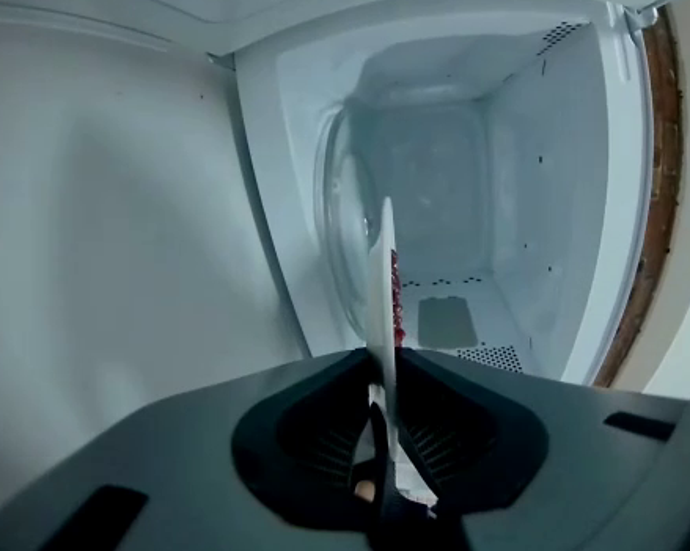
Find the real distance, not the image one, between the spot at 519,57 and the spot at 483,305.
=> Roughly 28.1 cm.
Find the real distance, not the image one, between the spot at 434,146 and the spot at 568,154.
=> Roughly 20.2 cm.
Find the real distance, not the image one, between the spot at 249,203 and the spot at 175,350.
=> Roughly 9.7 cm.
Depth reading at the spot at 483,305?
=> The spot at 483,305 sits about 28.4 cm away.
